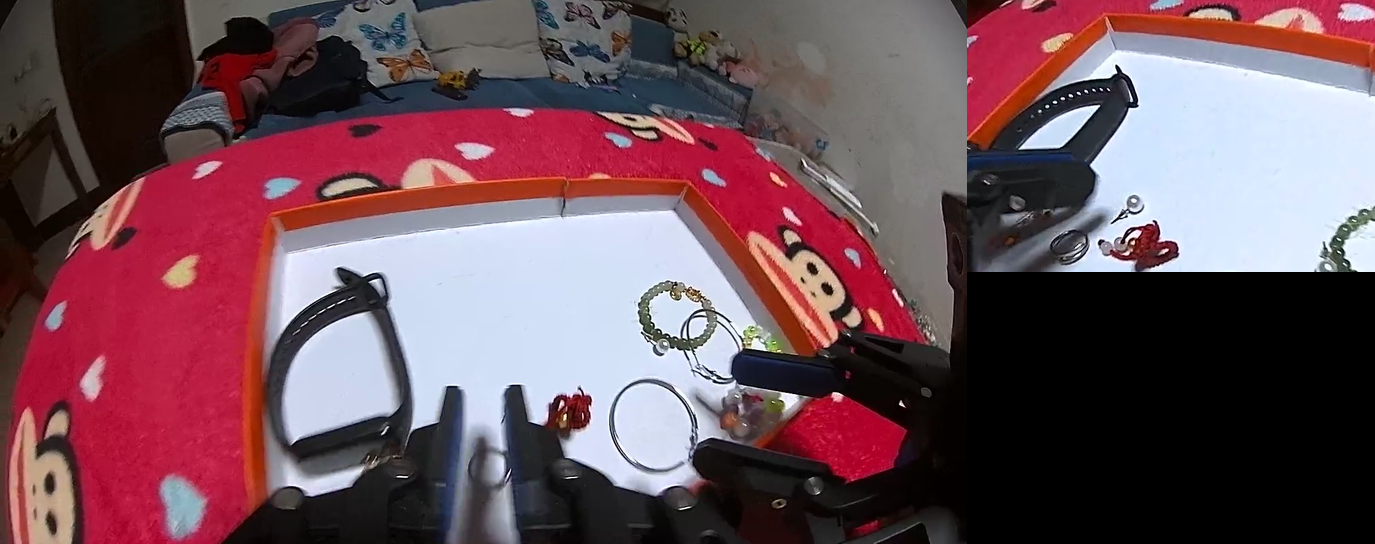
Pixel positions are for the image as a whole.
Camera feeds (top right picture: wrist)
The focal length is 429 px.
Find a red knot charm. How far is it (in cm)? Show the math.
Location: (1148, 247)
Opposite edges: (1130, 227), (1147, 269)
Apparent size = √((1147 − 1130)² + (269 − 227)²) = 45 px
Actual size ≈ 1.9 cm
Distance = focal length × actual size / apparent size = 429 × 1.9 / 45 = 18.1 cm
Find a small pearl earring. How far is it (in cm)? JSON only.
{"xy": [1132, 205], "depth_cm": 19.8}
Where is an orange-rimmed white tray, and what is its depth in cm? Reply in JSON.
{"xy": [1371, 61], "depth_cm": 20.7}
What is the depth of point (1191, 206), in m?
0.192
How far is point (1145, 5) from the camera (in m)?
0.354
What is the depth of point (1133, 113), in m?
0.241
